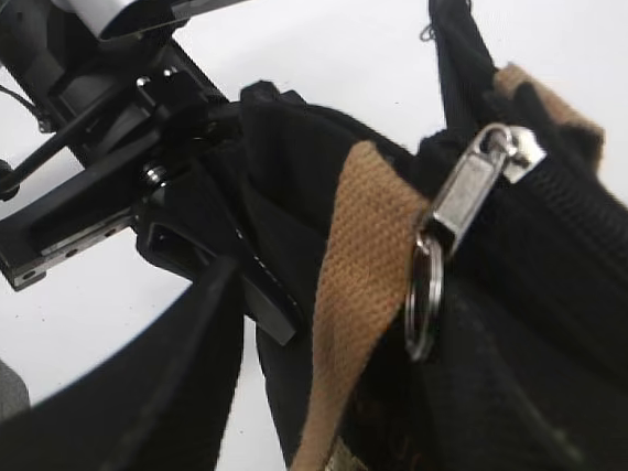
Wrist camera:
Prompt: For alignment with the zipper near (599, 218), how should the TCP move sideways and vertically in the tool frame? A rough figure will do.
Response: 54 mm right, 22 mm up

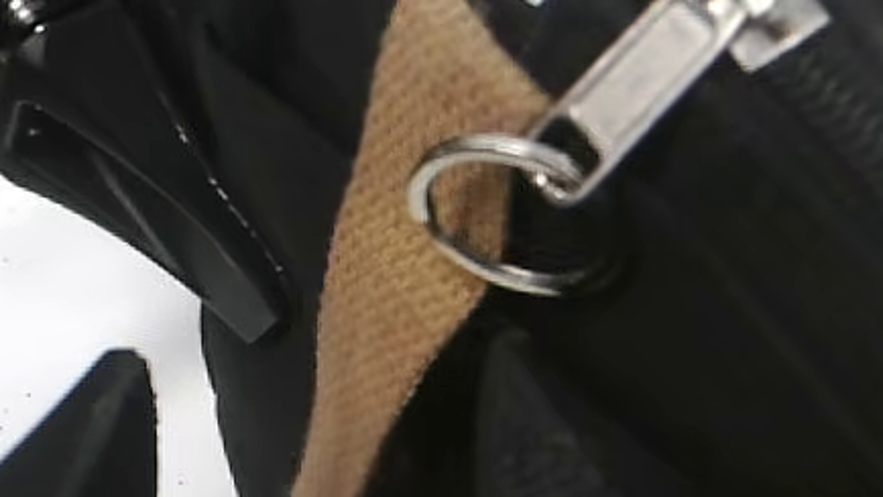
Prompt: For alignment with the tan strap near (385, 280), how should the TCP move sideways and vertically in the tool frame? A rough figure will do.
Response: 11 mm right, 3 mm up

